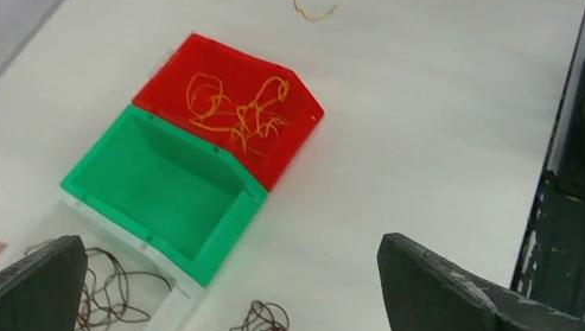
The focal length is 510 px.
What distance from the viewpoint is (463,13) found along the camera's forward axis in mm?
699

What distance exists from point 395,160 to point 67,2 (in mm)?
559

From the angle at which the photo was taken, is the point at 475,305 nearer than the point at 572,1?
Yes

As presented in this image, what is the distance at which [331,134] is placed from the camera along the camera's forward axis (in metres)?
0.61

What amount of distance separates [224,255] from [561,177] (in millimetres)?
360

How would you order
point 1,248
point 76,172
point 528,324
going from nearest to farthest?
1. point 528,324
2. point 76,172
3. point 1,248

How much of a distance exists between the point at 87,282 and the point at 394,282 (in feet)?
1.53

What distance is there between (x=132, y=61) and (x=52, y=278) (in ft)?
2.07

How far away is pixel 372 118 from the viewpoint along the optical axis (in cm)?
62.4

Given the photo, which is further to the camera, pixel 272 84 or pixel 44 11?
pixel 44 11

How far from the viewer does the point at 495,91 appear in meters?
0.63

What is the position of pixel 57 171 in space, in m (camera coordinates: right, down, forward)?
(-0.294, 0.007, 0.613)

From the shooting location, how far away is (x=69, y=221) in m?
0.52

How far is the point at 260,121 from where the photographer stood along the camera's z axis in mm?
590

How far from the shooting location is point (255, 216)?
565mm

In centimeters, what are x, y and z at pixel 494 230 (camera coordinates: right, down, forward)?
(20.3, 6.7, 54.5)

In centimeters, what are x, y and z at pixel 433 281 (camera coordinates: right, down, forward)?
(2.9, 2.4, 11.0)

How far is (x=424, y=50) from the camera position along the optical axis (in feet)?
2.20

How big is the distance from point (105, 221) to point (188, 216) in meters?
0.10

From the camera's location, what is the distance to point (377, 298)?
51.3 cm

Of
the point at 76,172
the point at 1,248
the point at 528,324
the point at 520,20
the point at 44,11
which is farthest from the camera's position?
the point at 44,11

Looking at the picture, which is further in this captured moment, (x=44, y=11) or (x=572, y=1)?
(x=44, y=11)

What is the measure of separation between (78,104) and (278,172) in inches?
12.01
